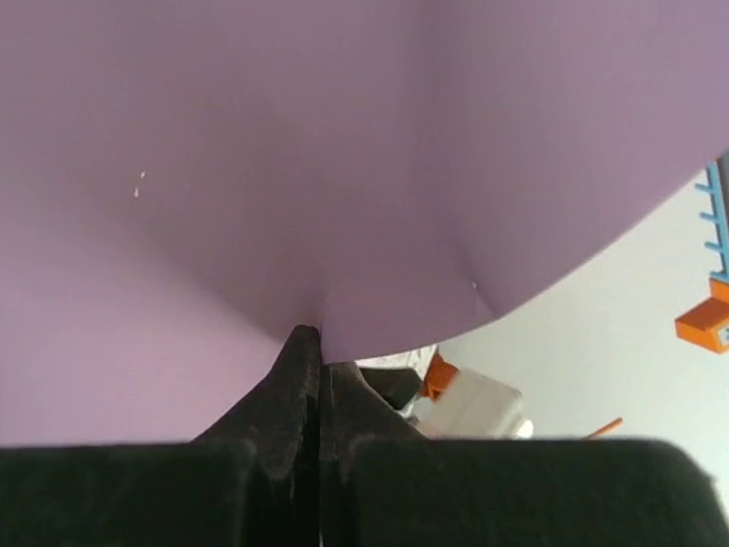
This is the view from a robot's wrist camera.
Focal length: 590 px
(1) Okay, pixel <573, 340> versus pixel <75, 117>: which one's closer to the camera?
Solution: Pixel <75, 117>.
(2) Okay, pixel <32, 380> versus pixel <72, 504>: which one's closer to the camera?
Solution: Pixel <72, 504>.
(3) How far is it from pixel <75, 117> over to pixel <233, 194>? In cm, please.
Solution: ~4.9 centimetres.
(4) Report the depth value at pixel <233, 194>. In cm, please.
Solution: ~15.6 centimetres.
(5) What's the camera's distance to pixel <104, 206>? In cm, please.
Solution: ~16.0 centimetres.
